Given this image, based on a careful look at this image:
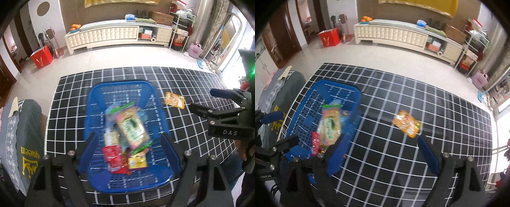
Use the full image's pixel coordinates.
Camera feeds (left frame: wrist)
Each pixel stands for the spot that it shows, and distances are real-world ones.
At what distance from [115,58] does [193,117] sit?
1173mm

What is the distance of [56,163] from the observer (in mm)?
53

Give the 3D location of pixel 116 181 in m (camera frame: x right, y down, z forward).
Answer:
(-0.041, 0.236, 0.241)

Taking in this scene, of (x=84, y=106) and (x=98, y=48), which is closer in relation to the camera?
(x=84, y=106)

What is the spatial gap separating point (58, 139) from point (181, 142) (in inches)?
18.50

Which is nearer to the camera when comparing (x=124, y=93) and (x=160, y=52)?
(x=124, y=93)

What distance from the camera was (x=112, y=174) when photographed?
251 millimetres

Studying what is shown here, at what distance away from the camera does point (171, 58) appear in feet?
4.20

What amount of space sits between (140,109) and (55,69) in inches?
61.29

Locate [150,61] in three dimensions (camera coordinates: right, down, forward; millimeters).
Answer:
(279, -600, 1183)

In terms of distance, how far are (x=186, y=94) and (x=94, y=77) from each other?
0.46 m

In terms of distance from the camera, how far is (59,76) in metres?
1.05

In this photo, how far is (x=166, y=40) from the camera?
135.0 centimetres

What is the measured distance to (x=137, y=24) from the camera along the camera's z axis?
3.417ft

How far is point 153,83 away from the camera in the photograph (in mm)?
432

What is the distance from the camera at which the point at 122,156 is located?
0.26 metres

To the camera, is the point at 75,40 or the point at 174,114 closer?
the point at 174,114
